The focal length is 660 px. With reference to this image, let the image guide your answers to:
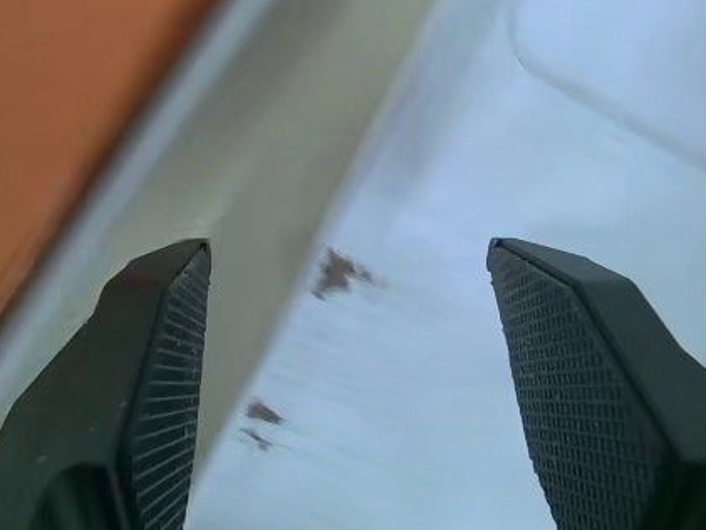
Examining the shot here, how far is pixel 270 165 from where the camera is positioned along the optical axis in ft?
0.426

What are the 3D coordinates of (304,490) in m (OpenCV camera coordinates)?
(-0.011, 0.048, 0.146)

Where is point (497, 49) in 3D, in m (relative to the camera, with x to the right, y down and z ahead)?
(0.030, -0.044, 0.136)

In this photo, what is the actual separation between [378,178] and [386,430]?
0.175 feet

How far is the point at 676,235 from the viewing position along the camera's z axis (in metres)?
0.149

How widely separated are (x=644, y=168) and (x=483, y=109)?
0.038 metres

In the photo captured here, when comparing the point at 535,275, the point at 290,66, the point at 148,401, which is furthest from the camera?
the point at 290,66

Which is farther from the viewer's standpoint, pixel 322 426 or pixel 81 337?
pixel 322 426

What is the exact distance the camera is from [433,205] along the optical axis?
0.139m

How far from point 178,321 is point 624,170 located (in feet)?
0.352

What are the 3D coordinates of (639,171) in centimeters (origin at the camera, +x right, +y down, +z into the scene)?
(6.1, -2.0, 14.6)

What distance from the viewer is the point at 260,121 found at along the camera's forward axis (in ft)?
0.416

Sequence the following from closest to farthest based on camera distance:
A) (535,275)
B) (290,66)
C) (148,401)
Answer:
(148,401), (535,275), (290,66)

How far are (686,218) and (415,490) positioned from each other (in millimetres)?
83

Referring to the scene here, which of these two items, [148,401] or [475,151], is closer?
[148,401]

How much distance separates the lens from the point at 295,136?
0.427 feet

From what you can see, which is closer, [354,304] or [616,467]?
[616,467]

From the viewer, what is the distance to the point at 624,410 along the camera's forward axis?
0.222 ft

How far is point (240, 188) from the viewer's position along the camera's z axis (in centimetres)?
12.9

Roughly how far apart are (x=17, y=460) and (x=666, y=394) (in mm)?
61

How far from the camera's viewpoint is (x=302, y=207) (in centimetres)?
13.4

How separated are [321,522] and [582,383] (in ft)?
0.294

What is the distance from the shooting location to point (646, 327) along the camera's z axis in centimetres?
7.4
